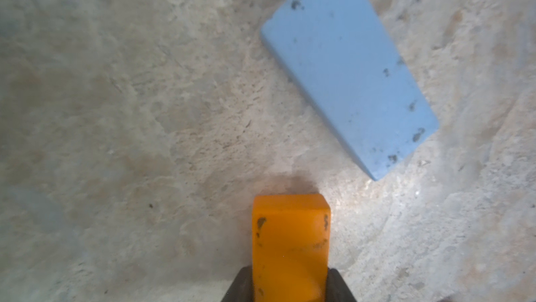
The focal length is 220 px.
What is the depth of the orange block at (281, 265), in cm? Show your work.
Actual span ≈ 2.7 cm
Edges: (252, 265), (327, 265)
Apparent span = 327 - 252 = 75 px
Distance from the camera = focal length × actual span / apparent span = 220 × 2.7 / 75 = 7.9 cm
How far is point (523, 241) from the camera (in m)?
0.117
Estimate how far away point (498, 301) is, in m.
0.127
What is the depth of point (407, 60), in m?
0.084
